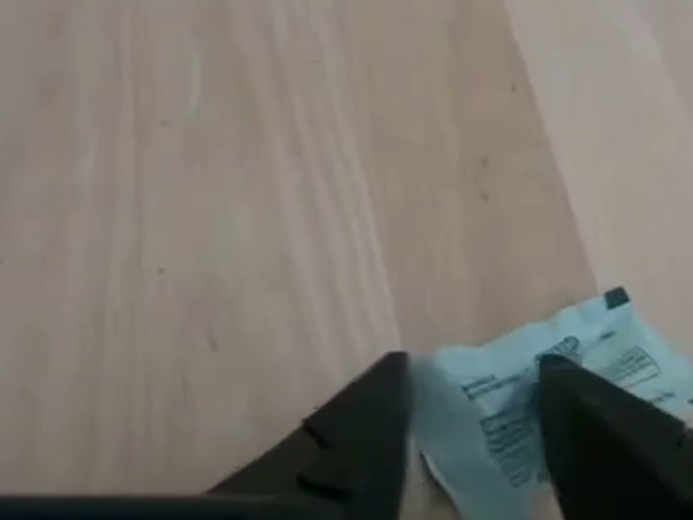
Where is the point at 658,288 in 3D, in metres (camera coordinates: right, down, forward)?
(0.068, 0.006, 0.119)

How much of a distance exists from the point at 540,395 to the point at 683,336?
0.04 metres

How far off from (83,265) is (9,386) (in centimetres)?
2.2

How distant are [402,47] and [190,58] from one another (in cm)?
4.6

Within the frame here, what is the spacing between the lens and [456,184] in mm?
120

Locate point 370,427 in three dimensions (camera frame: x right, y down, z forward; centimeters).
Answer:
(0.3, 2.2, 7.4)

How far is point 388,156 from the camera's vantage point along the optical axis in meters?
0.12

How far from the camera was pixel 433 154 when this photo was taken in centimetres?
12.2

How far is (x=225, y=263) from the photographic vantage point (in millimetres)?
106

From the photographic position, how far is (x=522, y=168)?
0.12 metres

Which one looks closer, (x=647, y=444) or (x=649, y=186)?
(x=647, y=444)

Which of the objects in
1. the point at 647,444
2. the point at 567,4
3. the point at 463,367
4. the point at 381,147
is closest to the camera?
the point at 647,444

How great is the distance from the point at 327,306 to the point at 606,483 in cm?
5.5

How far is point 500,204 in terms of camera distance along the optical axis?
0.395 ft

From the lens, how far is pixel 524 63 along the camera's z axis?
136 millimetres

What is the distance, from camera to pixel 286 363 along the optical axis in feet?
0.33

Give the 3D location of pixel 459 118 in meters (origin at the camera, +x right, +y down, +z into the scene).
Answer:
(0.025, -0.031, 0.127)

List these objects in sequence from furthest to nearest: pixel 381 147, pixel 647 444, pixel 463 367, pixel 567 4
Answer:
pixel 567 4 → pixel 381 147 → pixel 463 367 → pixel 647 444

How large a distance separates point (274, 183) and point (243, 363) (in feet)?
0.12

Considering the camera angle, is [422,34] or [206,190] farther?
[422,34]

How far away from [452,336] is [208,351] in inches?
1.72

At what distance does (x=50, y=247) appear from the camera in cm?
10.2

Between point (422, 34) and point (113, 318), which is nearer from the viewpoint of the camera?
point (113, 318)
